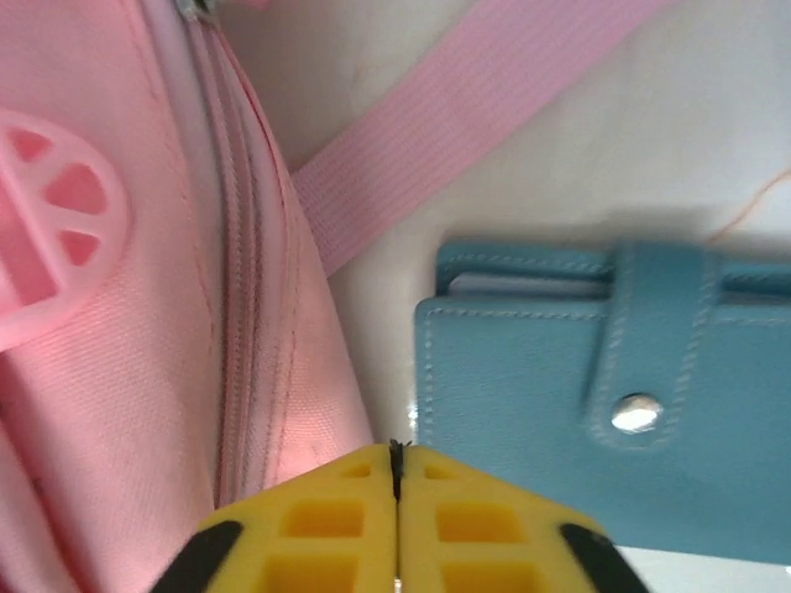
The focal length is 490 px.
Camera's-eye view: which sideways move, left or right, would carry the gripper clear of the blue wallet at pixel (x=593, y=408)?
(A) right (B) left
(B)
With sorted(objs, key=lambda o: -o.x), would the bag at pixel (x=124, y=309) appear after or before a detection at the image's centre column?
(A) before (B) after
(B)
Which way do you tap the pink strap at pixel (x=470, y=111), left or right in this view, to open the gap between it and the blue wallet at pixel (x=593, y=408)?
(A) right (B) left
(B)
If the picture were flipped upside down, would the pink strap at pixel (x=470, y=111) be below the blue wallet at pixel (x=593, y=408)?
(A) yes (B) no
(A)
